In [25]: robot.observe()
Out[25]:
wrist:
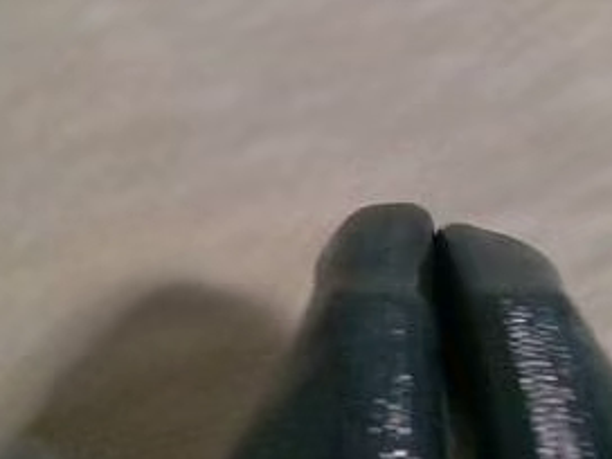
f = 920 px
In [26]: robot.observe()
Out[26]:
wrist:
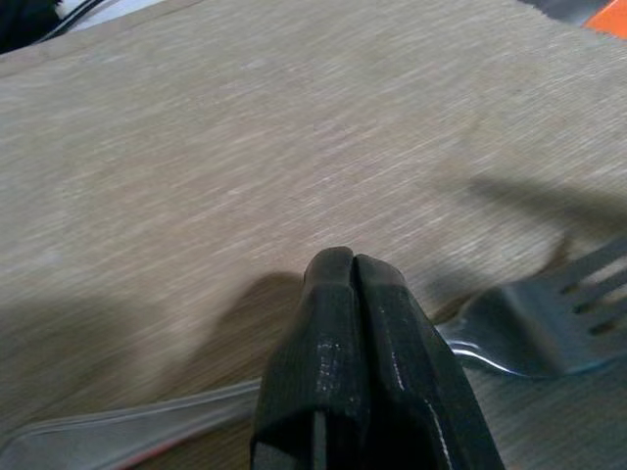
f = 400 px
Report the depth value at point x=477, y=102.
16.8 centimetres.
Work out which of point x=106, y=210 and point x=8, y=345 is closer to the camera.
Point x=8, y=345.
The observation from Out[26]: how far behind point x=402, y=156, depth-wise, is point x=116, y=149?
2.8 centimetres.
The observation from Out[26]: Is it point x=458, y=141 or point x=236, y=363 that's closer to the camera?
Point x=236, y=363.
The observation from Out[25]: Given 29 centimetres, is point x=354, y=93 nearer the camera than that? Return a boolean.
True
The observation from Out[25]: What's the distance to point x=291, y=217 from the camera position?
15.5 centimetres.
